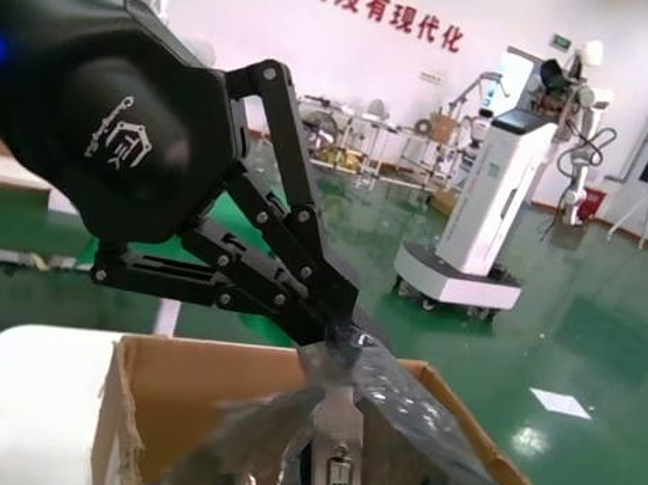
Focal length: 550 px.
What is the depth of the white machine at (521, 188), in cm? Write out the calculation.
True size ~ 133.5 cm
Edge pixels: (437, 303), (594, 90)
Size in the image = sqrt((594 - 437)**2 + (303 - 90)**2) = 265 px
Depth = focal length * true size / size in the image = 550 * 133.5 / 265 = 277.1 cm
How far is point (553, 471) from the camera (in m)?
2.05
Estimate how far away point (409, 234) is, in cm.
464.2
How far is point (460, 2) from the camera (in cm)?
553.3
